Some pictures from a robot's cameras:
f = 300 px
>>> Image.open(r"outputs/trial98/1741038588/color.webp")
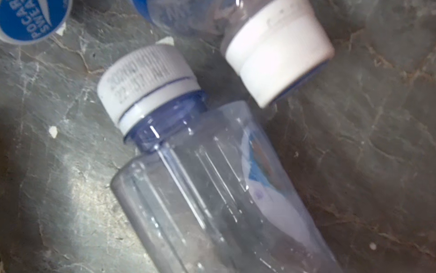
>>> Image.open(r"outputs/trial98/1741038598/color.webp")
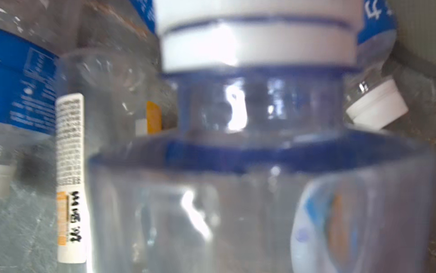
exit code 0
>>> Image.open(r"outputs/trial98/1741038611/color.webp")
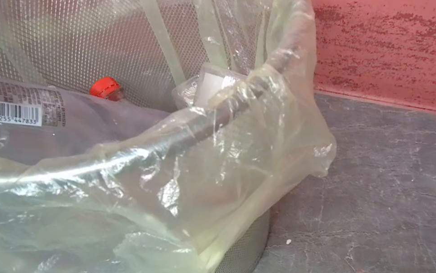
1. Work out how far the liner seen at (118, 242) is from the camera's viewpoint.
about 15 centimeters
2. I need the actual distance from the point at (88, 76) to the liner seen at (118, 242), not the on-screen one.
about 25 centimeters
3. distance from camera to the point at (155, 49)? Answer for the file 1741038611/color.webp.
about 37 centimeters
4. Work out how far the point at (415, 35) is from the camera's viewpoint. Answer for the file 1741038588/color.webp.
about 13 centimeters
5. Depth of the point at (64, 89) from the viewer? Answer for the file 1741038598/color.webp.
about 19 centimeters
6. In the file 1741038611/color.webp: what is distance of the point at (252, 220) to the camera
about 17 centimeters
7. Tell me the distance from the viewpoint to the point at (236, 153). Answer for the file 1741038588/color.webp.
about 9 centimeters
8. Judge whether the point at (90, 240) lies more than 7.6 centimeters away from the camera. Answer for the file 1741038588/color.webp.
yes
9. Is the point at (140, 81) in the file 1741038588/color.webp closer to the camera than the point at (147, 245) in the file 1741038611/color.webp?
yes
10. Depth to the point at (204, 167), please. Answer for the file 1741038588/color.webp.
about 9 centimeters
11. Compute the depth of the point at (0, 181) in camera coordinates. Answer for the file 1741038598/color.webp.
about 21 centimeters
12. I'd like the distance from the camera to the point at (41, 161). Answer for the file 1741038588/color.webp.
about 16 centimeters
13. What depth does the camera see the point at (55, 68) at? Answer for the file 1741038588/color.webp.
about 15 centimeters
